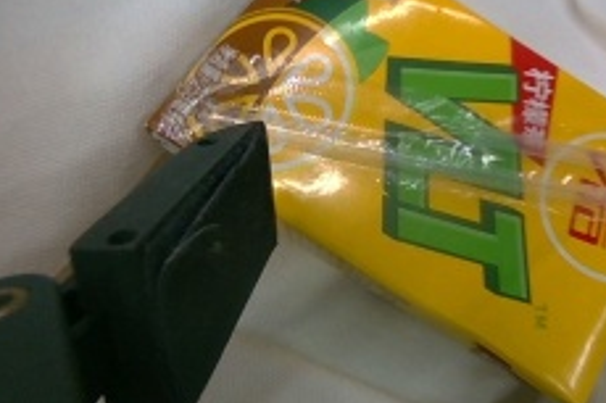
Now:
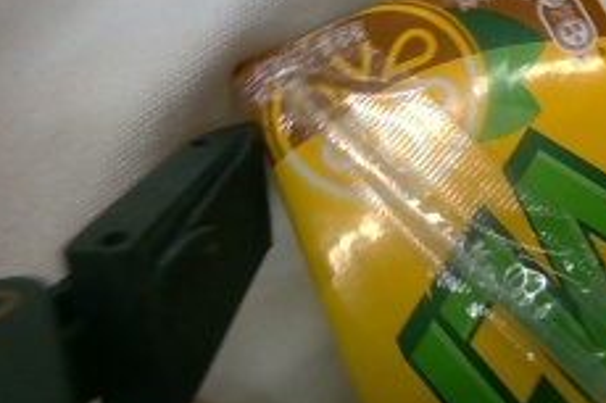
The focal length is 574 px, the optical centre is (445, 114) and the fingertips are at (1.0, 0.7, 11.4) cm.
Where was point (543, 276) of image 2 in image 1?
[447, 142]
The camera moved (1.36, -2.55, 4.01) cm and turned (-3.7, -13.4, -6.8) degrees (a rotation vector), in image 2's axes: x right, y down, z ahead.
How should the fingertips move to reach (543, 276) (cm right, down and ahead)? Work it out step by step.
Match in image 1: (447, 142)
Lens distortion: small
Without the rotation = (447, 142) rotated by (3.7, 13.4, 6.8) degrees = (582, 113)
Disparity in y = 113 − 276 = -163 px
Pixels from centre = 113 − 114 = -1 px
Depth = (focal length × move down − pixels from centre × move ahead) / disparity = (574 × (-2.55) − (-1) × 4.01) / (-163) = (-1463.7 − (-4.01)) / (-163) = -1459.69 / (-163) = 9.0 cm
Right of the camera = (x − centre x) × depth / focal length = (543 − 445) × 9.0 / 574 = 1.5 cm
Down from the camera = (y − centre y) × depth / focal length = (276 − 114) × 9.0 / 574 = 2.5 cm
From the fingertips = (right, down, depth) − fingertips = (1.5, 2.5, 9.0) − (1.0, 0.7, 11.4) = (0.5, 1.8, -2.4) cm
Between the fingers? maybe
